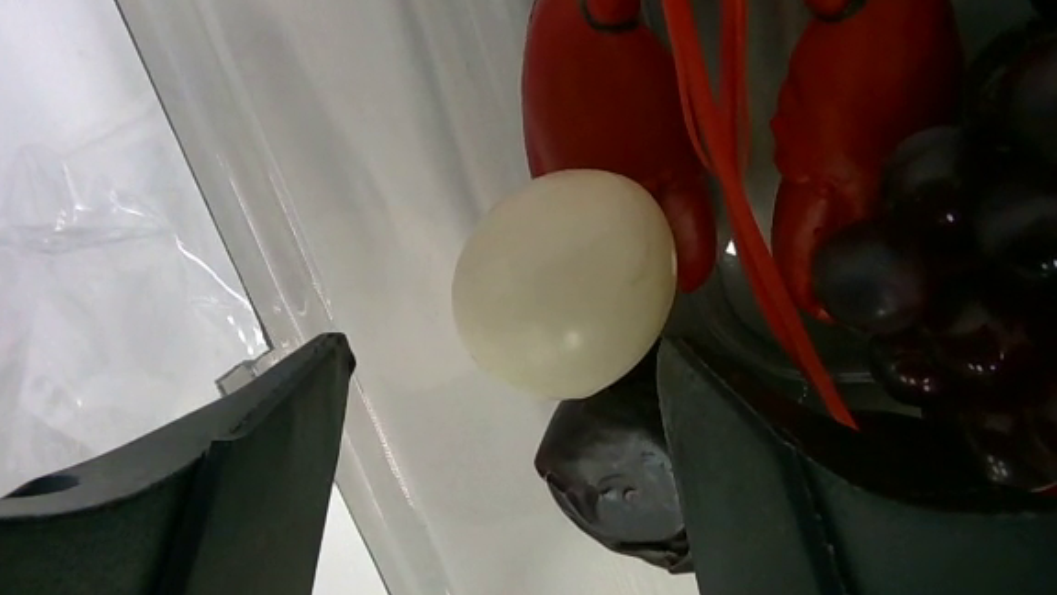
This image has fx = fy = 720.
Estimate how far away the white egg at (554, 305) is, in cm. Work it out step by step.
Physical size: about 4.8 cm
Endpoints: (514, 386), (619, 176)
Size in pixels = sqrt((619 - 514)^2 + (386 - 176)^2) = 235 px
Distance = focal length * physical size / size in pixels = 720 * 4.8 / 235 = 14.7 cm
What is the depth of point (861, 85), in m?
0.129
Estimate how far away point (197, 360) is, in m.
0.333
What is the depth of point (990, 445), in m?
0.123
